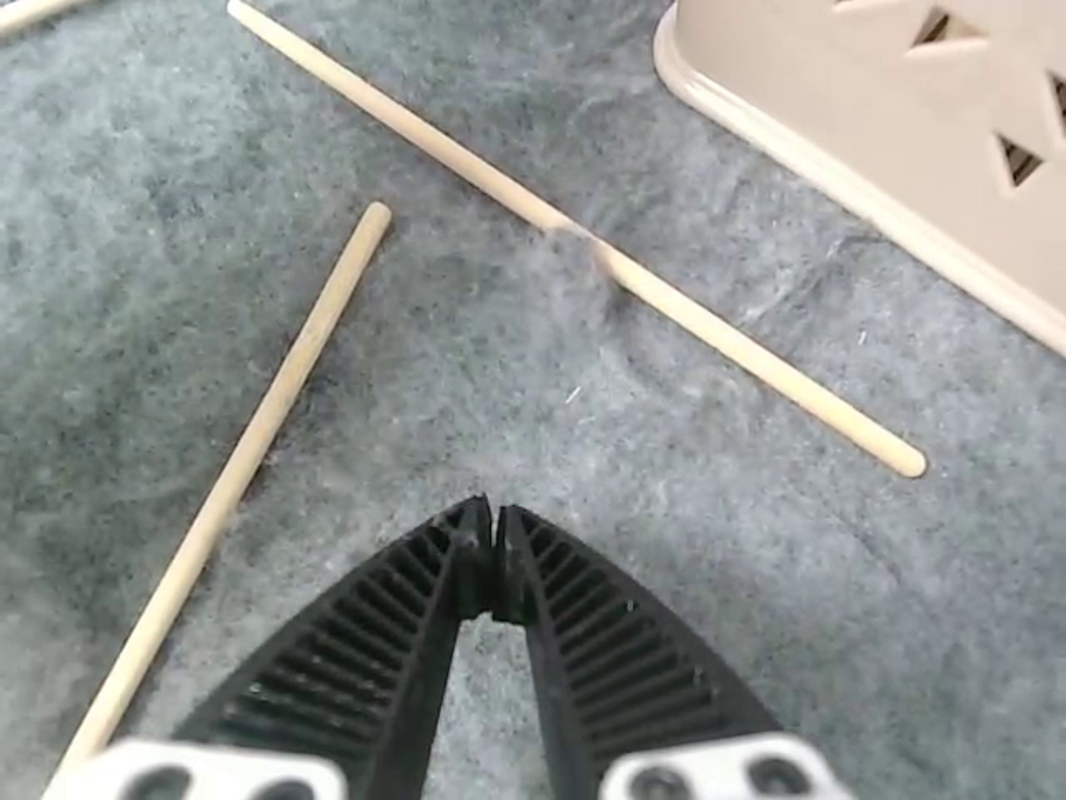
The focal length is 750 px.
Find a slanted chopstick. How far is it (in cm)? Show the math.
Pixel: (235, 484)
Opposite edges: (75, 767), (385, 207)
Size in the image = sqrt((385 - 75)^2 + (767 - 207)^2) = 640 px
True size: about 12.9 cm
Depth = focal length * true size / size in the image = 750 * 12.9 / 640 = 15.1 cm
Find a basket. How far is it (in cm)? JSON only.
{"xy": [833, 125], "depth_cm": 15.9}
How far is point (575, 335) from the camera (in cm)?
16.5
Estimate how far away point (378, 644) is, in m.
0.094
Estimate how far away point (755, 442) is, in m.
0.157
